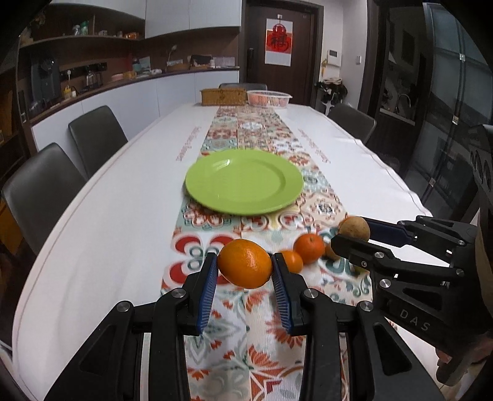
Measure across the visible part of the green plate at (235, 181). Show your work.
True size ≈ 21.2 cm
Edges: (185, 181), (303, 183)
Apparent size = √((303 − 185)² + (183 − 181)²) = 118 px
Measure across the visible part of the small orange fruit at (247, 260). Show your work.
True size ≈ 2.8 cm
Edges: (228, 280), (261, 247)
Apparent size = √((261 − 228)² + (280 − 247)²) = 47 px
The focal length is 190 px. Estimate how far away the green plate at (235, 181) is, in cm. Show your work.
Distance from the camera = focal length × true size ÷ apparent size = 190 × 21.2 ÷ 118 = 34.1 cm
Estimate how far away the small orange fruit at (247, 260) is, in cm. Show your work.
Distance from the camera = focal length × true size ÷ apparent size = 190 × 2.8 ÷ 47 = 11.3 cm
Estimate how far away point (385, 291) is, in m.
0.07
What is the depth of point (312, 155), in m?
0.48
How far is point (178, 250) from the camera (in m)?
0.24
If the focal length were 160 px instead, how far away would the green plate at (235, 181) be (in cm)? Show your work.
Distance from the camera = focal length × true size ÷ apparent size = 160 × 21.2 ÷ 118 = 28.7 cm
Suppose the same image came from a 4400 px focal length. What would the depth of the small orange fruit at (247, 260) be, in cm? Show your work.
Distance from the camera = focal length × true size ÷ apparent size = 4400 × 2.8 ÷ 47 = 262.1 cm
